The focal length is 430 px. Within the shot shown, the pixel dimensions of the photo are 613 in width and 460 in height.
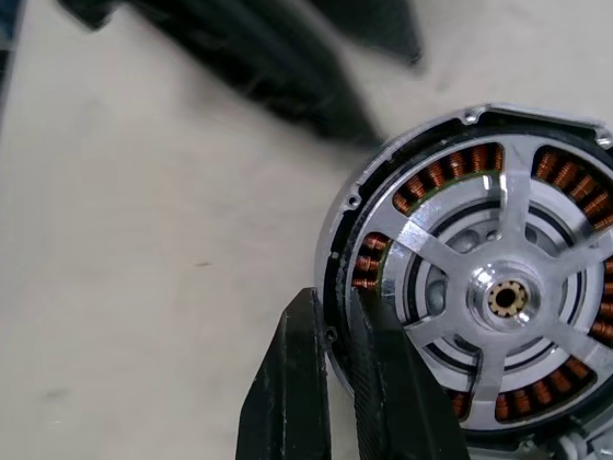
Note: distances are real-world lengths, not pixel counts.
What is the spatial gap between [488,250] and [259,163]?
0.09 meters

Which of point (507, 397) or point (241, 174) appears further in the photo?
point (241, 174)

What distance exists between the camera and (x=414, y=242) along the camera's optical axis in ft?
0.30

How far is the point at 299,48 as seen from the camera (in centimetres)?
10.7

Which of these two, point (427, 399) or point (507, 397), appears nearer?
point (427, 399)

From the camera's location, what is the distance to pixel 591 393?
9.6cm

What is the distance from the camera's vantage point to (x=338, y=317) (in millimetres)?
95

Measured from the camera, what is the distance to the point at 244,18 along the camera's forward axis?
4.01 inches

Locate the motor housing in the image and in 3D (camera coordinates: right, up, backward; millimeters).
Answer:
(489, 292), at (39, -13, -92)

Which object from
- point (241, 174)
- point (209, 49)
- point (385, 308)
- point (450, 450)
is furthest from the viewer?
point (241, 174)

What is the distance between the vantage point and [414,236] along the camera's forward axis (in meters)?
0.09

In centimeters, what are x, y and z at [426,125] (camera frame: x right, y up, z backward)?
(2.5, 2.2, -9.3)

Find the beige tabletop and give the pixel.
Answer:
(138, 249)

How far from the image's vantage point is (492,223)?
9.6 centimetres

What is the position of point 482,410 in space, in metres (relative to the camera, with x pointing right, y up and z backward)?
(0.039, -0.040, -0.097)

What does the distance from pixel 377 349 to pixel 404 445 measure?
0.056ft

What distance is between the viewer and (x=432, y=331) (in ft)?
0.31

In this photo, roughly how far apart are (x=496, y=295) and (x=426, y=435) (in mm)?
41

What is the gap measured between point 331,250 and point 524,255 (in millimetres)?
41
